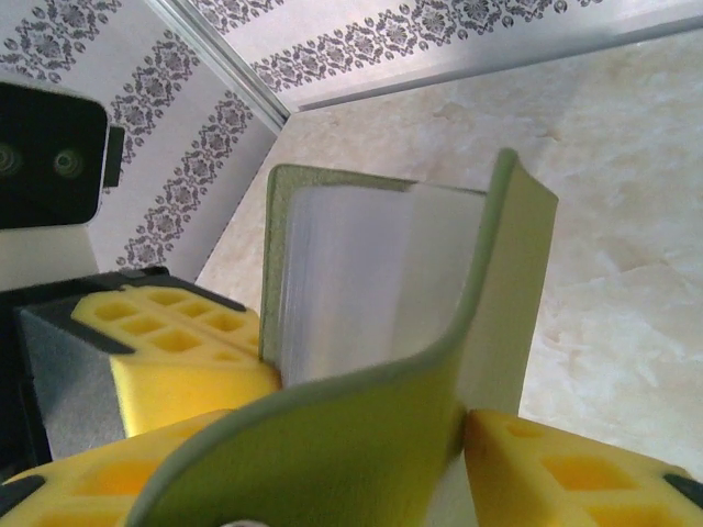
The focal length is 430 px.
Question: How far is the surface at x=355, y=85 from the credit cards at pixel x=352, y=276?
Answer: Approximately 27.2 inches.

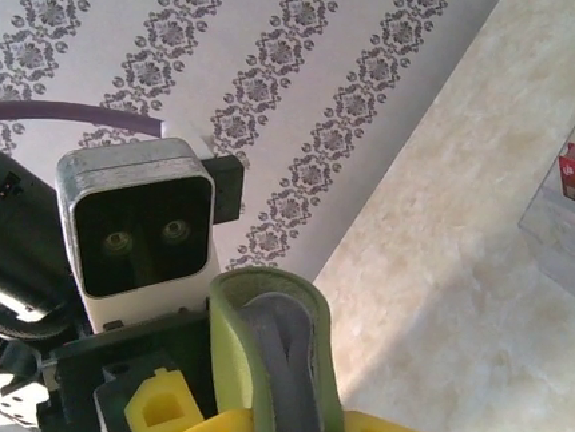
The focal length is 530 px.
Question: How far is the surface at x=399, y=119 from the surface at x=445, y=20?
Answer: Approximately 6.0 inches.

